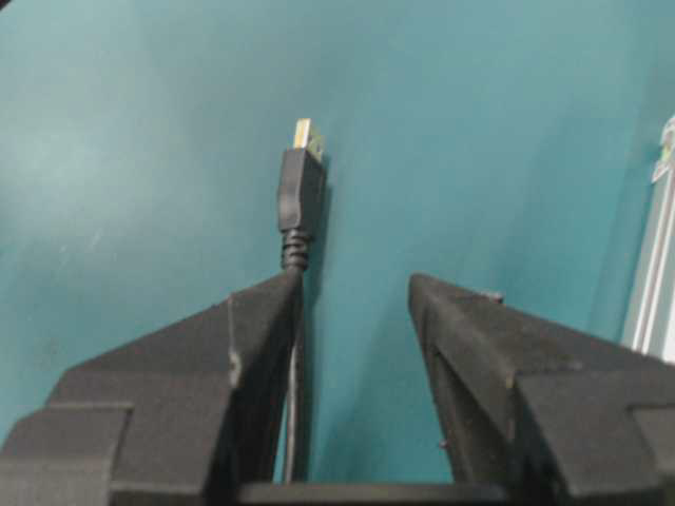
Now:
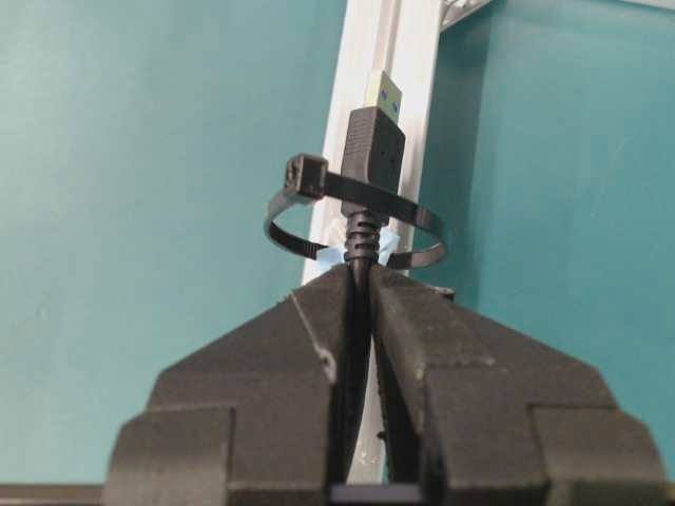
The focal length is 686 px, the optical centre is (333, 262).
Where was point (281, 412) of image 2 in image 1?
on the gripper
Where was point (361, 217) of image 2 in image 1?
moved
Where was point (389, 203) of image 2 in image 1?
moved
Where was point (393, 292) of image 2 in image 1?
on the gripper
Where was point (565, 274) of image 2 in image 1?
out of view
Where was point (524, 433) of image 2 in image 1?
on the gripper
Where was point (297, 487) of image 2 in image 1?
on the gripper
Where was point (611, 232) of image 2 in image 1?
out of view
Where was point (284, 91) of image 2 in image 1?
[588, 305]
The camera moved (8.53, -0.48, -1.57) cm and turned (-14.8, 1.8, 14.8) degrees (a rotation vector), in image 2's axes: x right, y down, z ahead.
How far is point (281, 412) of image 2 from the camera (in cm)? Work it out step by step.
In image 1: it moves with the camera, so can't triangulate
Estimated depth ≈ 7.1 cm
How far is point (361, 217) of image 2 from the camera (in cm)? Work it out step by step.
In image 1: it moved, so can't triangulate
Estimated depth ≈ 15.4 cm
